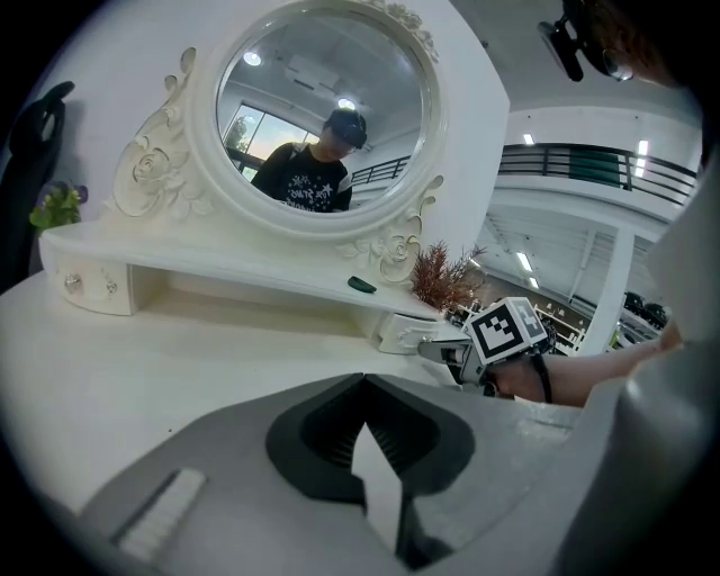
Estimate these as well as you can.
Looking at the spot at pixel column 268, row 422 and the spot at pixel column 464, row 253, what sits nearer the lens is the spot at pixel column 268, row 422.
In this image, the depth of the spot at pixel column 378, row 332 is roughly 32.1 cm.
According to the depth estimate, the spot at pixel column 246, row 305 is 26.0 cm from the camera.
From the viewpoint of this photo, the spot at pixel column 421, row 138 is 32.5 cm away.
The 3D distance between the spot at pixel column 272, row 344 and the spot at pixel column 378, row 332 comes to 19.0 cm.
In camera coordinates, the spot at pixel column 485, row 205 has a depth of 55.8 cm.
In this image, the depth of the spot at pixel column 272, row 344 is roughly 21.3 cm.
